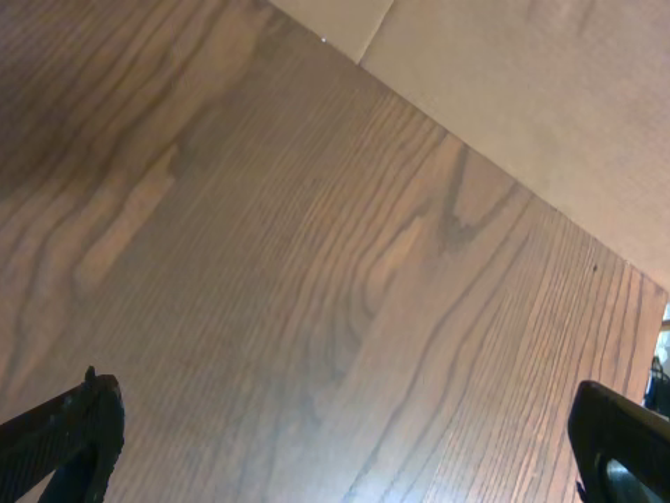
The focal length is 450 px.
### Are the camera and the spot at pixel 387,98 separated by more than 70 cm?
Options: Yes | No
No

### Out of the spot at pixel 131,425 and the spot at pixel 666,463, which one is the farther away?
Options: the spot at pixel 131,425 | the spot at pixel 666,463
the spot at pixel 131,425

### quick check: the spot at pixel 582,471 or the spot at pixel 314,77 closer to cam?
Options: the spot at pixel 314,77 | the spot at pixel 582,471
the spot at pixel 582,471

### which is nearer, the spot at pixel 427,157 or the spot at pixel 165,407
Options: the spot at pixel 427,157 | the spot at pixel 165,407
the spot at pixel 165,407

